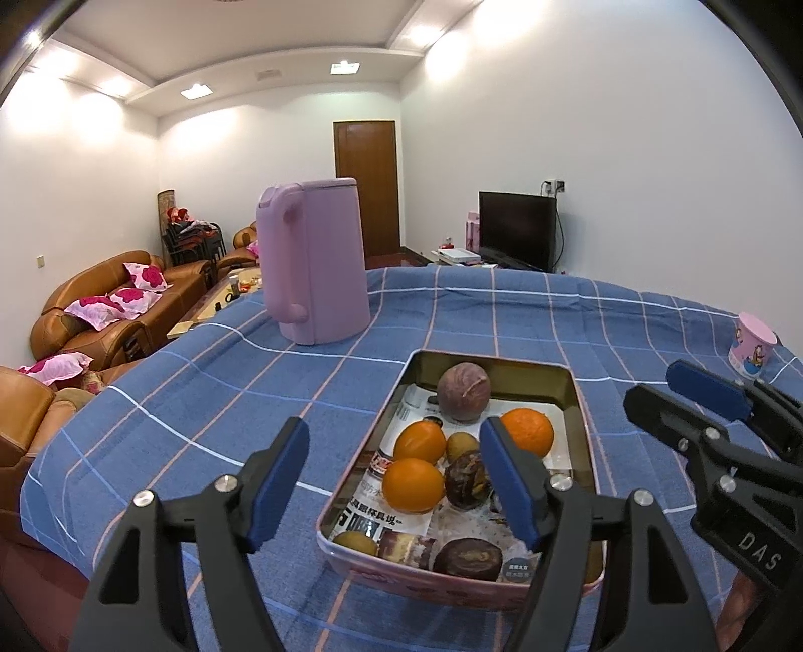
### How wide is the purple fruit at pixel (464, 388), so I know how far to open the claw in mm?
44 mm

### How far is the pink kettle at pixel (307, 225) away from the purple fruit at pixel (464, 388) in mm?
254 mm

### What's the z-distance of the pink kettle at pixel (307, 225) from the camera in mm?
333 mm

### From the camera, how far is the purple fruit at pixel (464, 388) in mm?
234 mm

